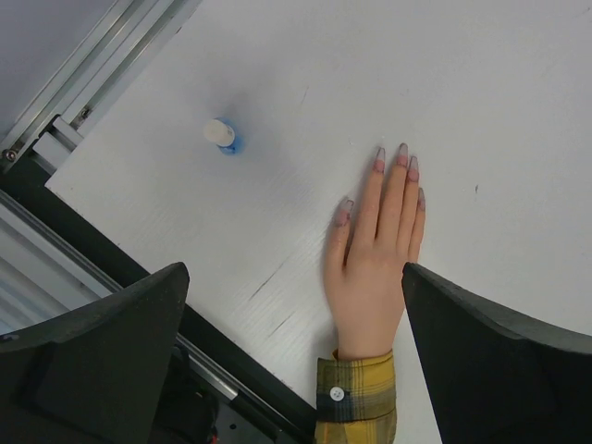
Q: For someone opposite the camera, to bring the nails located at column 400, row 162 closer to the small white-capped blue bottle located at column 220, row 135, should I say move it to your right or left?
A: right
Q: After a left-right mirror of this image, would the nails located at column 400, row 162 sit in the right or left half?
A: left
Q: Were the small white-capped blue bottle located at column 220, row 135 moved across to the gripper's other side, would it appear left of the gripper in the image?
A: no
